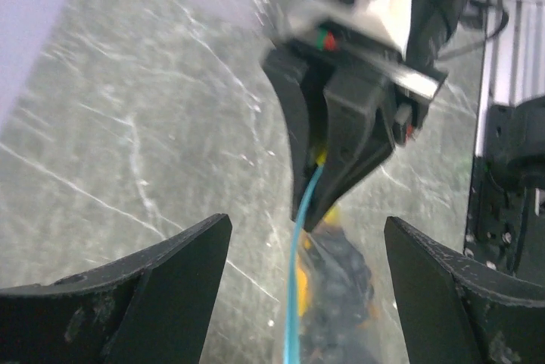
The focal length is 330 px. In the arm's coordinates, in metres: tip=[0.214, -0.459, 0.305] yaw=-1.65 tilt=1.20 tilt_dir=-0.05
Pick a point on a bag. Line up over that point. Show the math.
Bag: at (339, 310)
Spot straight below the gripper: (322, 252)
Gap right in the picture ≈ 0.014 m
Gap up in the picture ≈ -0.046 m
Picture right, in the arm's axes = (cos(yaw), sin(yaw)) = (cos(-1.65), sin(-1.65)) = (-0.079, -0.997)
Picture up, in the arm's axes = (-sin(yaw), cos(yaw)) = (0.997, -0.079)
Move = gap right × picture right + gap up × picture up = 0.014 × (-0.079, -0.997) + (-0.046) × (0.997, -0.079) = (-0.047, -0.010) m
Target = tip + move = (0.214, -0.459) + (-0.047, -0.010) = (0.167, -0.469) m
Distance to move = √((-0.047)² + (-0.010)²) = 0.048 m
Lined up already (within 0.02 m)? 0.048 ≥ 0.02, so no
